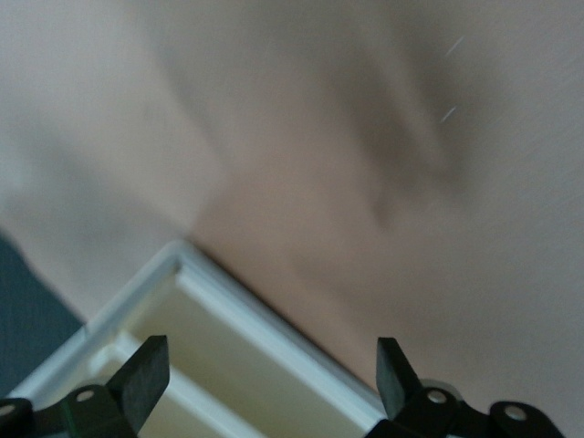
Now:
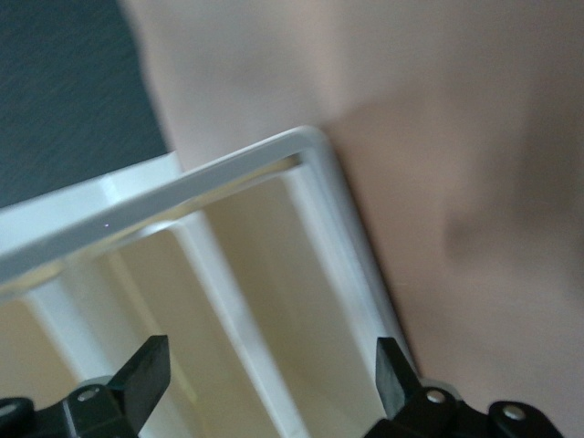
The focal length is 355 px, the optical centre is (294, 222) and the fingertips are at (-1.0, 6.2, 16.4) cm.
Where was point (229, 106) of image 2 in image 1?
[113, 255]
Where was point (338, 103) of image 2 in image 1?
[185, 217]
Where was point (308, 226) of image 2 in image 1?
[210, 308]
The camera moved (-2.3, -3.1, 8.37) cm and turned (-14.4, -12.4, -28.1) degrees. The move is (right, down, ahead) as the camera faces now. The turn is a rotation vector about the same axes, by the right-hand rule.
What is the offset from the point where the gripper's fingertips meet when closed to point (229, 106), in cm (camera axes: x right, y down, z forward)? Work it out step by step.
Match in image 1: (113, 255)
Lens distortion: small
Without the rotation = (113, 255) rotated by (14.4, 12.4, 28.1) degrees = (221, 102)
Disparity in x = 221 - 229 = -8 px, too small to triangulate
Depth by eye ≈ 31.2 cm
Right of the camera = (x - centre x) · depth / focal length = (229 - 294) · 31.2 / 355 = -5.7 cm
Down from the camera = (y - centre y) · depth / focal length = (106 - 222) · 31.2 / 355 = -10.2 cm
Offset = (right, down, depth) - fingertips = (-5.7, -10.2, 31.2) - (-1.0, 6.2, 16.4) = (-4.7, -16.4, 14.8) cm
Between the fingers? no
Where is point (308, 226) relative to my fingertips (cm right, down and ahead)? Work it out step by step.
Match in image 1: (210, 308)
Lens distortion: small
Without the rotation = (210, 308) rotated by (14.4, 12.4, 28.1) degrees = (279, 190)
Disparity in y = 190 - 226 = -36 px
Pixels from centre = 190 - 222 = -32 px
Depth = (focal length · move down - pixels from centre · move ahead) / disparity = (355 · (-3.1) - (-32) · 8.37) / (-36) = (-1100.5 - (-267.84)) / (-36) = -832.66 / (-36) = 23.1 cm
Right of the camera = (x - centre x) · depth / focal length = (308 - 294) · 23.1 / 355 = 0.9 cm
Down from the camera = (y - centre y) · depth / focal length = (226 - 222) · 23.1 / 355 = 0.3 cm
Offset = (right, down, depth) - fingertips = (0.9, 0.3, 23.1) - (-1.0, 6.2, 16.4) = (1.9, -5.9, 6.7) cm
Between the fingers? no
